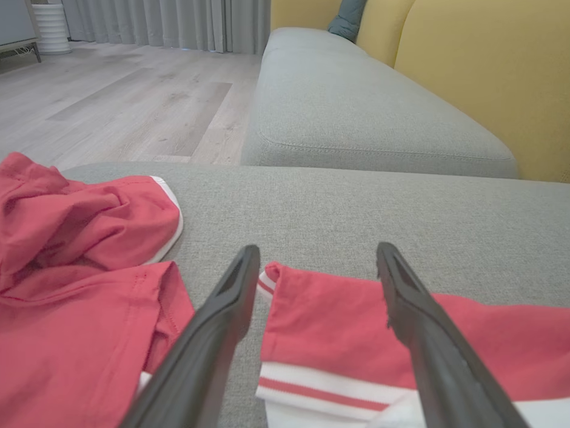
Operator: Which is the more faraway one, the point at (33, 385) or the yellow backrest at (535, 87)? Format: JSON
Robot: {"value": "yellow backrest at (535, 87)"}
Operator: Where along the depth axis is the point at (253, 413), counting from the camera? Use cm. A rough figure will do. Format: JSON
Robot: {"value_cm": 14}
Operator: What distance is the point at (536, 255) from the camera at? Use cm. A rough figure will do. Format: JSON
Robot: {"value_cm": 23}
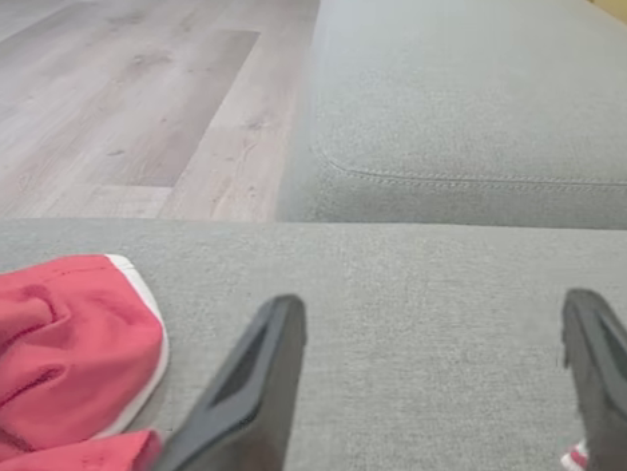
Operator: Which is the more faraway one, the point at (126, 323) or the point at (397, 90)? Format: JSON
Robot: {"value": "point at (397, 90)"}
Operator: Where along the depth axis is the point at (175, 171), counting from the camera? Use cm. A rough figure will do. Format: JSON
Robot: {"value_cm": 136}
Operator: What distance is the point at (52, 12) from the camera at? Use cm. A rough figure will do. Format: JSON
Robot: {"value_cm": 252}
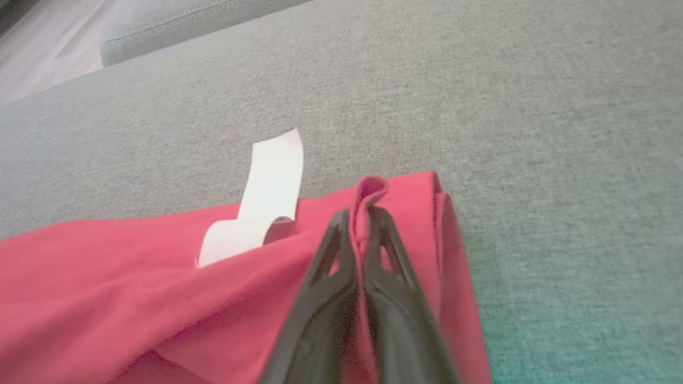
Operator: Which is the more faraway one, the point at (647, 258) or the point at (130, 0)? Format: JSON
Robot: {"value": "point at (130, 0)"}
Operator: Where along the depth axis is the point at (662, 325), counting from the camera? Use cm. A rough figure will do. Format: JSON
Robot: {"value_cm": 11}
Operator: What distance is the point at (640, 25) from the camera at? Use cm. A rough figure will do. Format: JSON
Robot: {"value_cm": 18}
